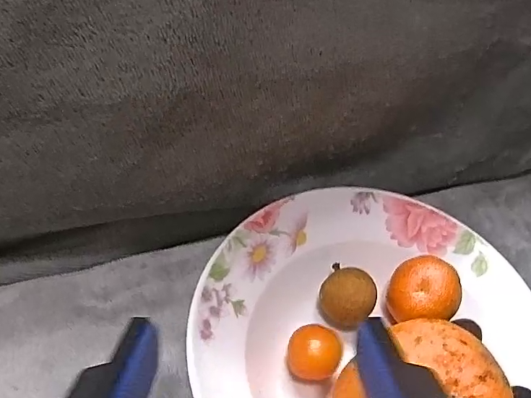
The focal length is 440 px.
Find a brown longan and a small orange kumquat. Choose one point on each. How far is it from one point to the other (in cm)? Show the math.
Brown longan: pixel (346, 297), depth ≈ 18.9 cm
Small orange kumquat: pixel (315, 352), depth ≈ 16.8 cm
Difference in the image plane ≈ 2.4 cm
Depth difference = 18.9 - 16.8 = 2.1 cm
Straight-line distance = sqrt(difference in the image plane^2 + depth difference^2) = sqrt(2.4^2 + 2.1^2) = 3.2 cm
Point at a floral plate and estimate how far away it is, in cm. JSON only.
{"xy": [225, 289], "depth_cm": 17.9}
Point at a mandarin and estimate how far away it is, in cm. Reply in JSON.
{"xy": [423, 289], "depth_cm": 19.0}
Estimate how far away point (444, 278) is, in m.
0.19
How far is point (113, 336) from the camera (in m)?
0.18
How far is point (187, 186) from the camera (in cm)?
18.9
